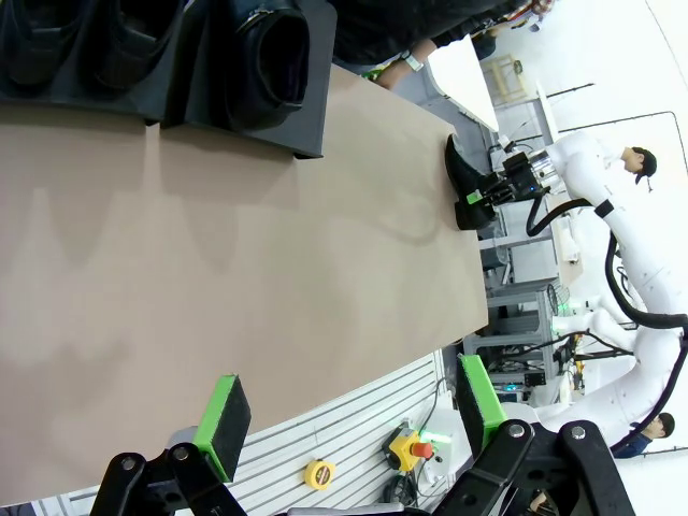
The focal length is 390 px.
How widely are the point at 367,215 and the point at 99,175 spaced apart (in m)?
0.462

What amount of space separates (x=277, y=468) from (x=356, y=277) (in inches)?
14.64

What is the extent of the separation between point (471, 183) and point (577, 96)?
12.471ft

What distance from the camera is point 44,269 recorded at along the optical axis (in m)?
0.300

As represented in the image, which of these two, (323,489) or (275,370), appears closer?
(275,370)

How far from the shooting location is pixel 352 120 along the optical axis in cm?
71.0

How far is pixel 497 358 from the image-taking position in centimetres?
272.6

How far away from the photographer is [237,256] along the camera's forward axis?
0.483 m

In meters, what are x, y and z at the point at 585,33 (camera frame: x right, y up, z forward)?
(2.742, 2.647, 3.345)

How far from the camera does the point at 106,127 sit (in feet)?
1.192

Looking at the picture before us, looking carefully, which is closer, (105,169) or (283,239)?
(105,169)

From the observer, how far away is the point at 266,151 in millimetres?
542

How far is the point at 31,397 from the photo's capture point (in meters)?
0.268

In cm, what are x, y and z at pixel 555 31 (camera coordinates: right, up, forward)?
(244.6, 272.7, 356.1)

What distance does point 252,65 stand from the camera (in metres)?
0.349

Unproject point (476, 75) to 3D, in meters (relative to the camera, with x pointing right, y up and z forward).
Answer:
(0.559, 0.810, 1.490)

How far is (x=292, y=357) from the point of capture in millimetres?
527

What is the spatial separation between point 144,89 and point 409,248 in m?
0.587

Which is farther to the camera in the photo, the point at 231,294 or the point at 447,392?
the point at 447,392

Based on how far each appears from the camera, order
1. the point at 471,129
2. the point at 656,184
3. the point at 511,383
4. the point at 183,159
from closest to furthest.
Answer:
1. the point at 183,159
2. the point at 511,383
3. the point at 656,184
4. the point at 471,129

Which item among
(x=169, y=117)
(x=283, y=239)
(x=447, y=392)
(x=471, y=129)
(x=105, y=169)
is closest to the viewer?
(x=105, y=169)

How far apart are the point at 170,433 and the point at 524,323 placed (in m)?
2.793

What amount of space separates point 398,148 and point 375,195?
6.44 inches
